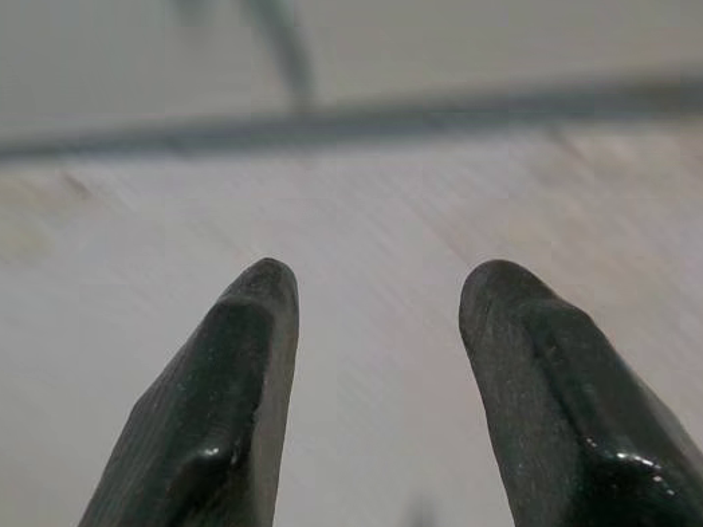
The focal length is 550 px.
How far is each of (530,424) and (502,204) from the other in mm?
81

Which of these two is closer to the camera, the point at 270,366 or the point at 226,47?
the point at 270,366

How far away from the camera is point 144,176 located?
17.4cm

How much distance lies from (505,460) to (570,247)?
2.99 inches

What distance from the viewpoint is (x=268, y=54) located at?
13.6 centimetres

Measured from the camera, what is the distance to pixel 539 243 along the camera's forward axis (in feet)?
0.46

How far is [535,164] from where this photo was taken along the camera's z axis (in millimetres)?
131

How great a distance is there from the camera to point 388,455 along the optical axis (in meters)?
0.20

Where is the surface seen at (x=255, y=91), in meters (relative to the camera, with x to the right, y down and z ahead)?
(-0.026, -0.046, 0.143)

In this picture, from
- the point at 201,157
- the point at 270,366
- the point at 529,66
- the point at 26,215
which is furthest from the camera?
the point at 26,215

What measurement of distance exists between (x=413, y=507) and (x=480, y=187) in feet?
0.45

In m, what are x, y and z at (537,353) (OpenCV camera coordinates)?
(0.023, 0.011, 0.069)

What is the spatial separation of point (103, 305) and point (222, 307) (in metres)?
0.16

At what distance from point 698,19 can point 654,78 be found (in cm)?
1.3

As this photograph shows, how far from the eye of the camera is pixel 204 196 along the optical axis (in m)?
0.17

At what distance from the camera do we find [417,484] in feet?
0.67

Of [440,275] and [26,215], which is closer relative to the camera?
[440,275]

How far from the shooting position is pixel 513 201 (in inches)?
5.43

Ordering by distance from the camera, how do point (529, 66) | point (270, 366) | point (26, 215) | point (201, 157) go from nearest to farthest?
point (270, 366), point (529, 66), point (201, 157), point (26, 215)

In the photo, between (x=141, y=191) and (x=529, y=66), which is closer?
(x=529, y=66)

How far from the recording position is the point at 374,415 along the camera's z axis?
0.628ft

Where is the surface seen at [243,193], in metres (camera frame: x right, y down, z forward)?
(-0.033, -0.022, 0.165)

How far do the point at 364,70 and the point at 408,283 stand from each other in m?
0.06
